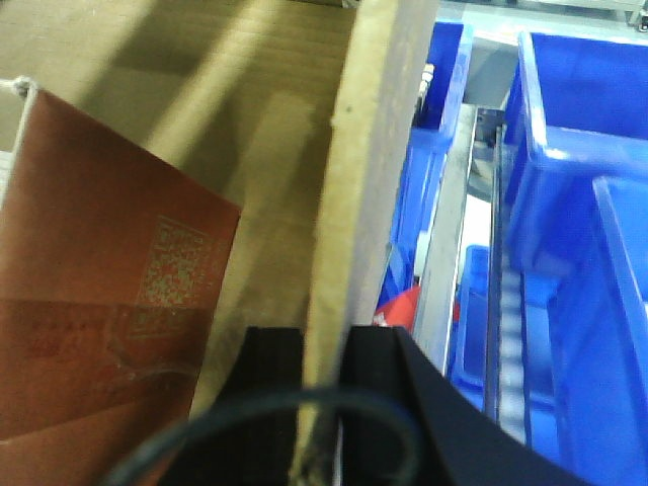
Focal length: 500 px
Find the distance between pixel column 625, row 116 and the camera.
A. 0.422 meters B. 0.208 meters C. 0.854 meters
C
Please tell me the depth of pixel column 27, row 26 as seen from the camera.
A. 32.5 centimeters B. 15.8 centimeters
A
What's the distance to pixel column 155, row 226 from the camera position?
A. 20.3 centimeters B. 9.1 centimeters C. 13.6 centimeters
A
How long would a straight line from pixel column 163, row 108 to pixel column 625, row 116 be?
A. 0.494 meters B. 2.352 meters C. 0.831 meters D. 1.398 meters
C
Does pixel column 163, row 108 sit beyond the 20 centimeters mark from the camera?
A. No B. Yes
B
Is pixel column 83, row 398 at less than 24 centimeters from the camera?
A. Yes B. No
A
